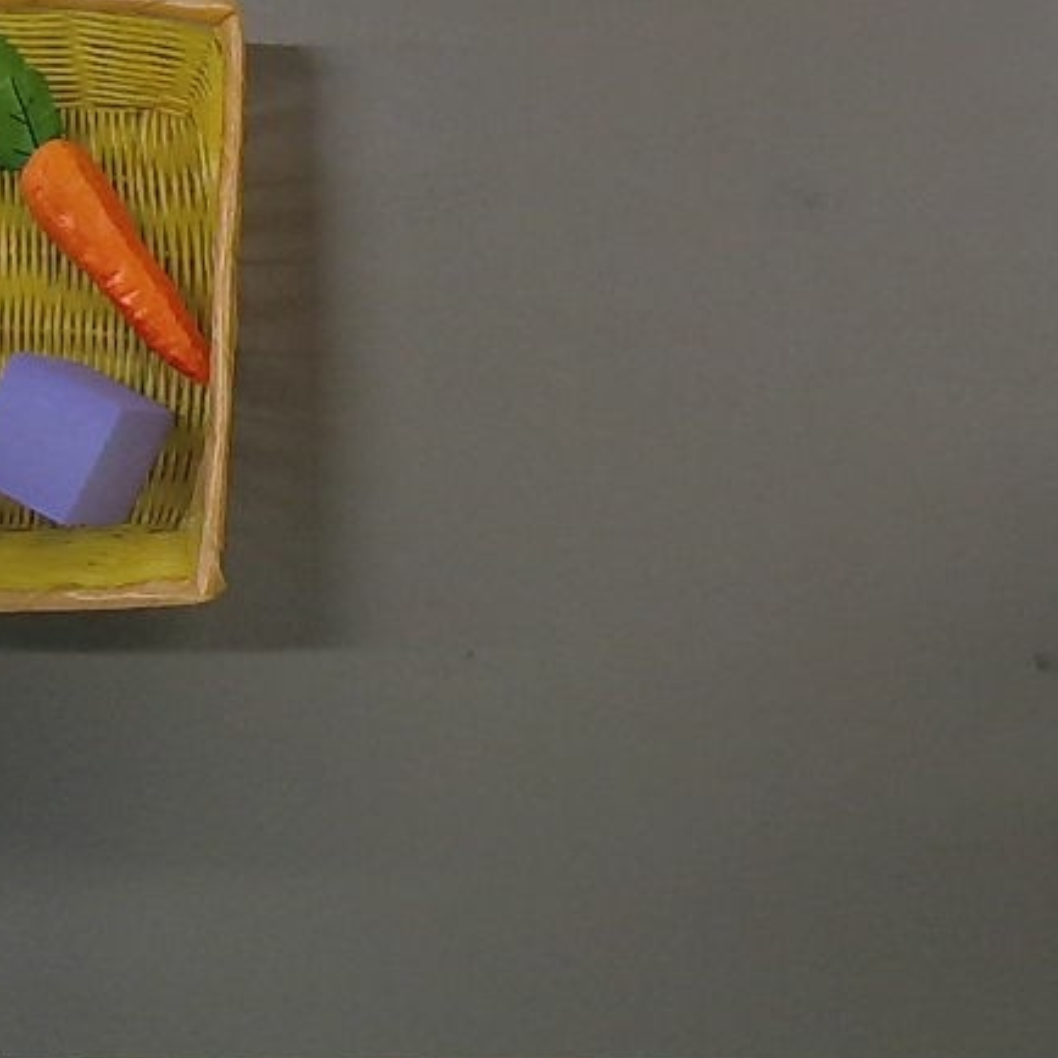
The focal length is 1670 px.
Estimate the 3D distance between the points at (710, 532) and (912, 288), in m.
0.161
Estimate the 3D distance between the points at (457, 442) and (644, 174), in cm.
16.6
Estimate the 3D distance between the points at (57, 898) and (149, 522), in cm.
18.9
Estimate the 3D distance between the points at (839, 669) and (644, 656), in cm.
9.8
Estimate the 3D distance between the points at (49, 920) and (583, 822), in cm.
26.3
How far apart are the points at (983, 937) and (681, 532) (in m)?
0.248
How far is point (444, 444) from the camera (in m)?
0.844
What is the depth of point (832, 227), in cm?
85.0
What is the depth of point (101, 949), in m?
0.819
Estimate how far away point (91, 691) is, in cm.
83.4
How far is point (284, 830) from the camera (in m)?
0.832
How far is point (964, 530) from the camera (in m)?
0.843
